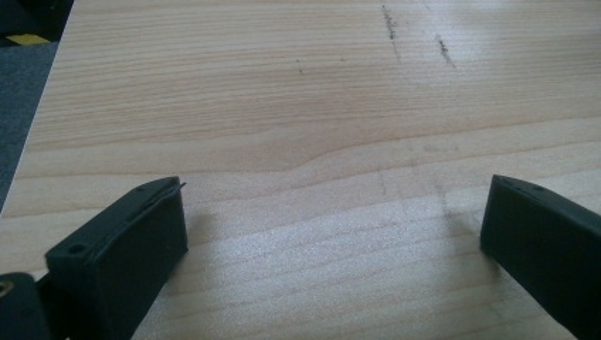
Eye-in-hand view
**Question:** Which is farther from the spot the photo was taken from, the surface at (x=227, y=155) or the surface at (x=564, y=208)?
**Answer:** the surface at (x=227, y=155)

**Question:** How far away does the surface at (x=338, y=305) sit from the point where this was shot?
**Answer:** about 99mm

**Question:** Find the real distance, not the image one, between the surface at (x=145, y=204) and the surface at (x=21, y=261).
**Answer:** about 71mm

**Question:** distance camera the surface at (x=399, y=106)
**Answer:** about 130mm

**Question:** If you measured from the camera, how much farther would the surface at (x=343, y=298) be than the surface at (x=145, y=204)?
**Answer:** about 29mm

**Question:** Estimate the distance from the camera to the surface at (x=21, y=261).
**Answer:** about 104mm

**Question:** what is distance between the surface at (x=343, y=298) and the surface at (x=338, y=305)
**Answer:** about 3mm

